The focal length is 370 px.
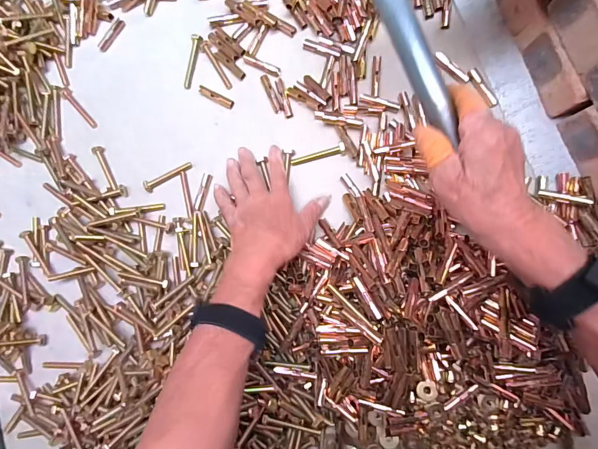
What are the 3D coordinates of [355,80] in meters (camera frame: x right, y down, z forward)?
(0.067, -0.172, 0.447)

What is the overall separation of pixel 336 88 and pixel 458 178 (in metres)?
0.229

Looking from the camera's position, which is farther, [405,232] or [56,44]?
[56,44]

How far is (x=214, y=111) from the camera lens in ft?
1.558

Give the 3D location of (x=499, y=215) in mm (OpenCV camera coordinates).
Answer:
(143, -6, 267)

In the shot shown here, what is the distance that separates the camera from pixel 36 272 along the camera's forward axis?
488mm

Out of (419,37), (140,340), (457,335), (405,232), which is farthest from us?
(140,340)

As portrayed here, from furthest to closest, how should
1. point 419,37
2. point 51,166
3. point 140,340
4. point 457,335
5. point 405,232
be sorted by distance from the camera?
point 51,166 > point 140,340 > point 405,232 > point 457,335 > point 419,37

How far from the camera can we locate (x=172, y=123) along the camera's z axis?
483 millimetres

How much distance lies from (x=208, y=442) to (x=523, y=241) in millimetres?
262

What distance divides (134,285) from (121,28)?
340 mm

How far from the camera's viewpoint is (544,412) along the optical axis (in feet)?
1.271

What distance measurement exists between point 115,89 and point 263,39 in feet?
0.683

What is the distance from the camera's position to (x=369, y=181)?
43.6 cm

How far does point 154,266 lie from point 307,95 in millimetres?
283

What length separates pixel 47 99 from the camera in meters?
0.502

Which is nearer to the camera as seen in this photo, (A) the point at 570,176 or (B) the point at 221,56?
(A) the point at 570,176

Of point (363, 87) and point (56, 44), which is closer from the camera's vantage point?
point (363, 87)

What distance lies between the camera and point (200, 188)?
46.5cm

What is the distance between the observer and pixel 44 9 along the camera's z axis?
0.505 meters

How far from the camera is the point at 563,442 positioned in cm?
39.1

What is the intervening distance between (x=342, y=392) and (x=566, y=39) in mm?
410

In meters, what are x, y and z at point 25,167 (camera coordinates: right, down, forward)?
(-0.375, -0.078, 0.507)
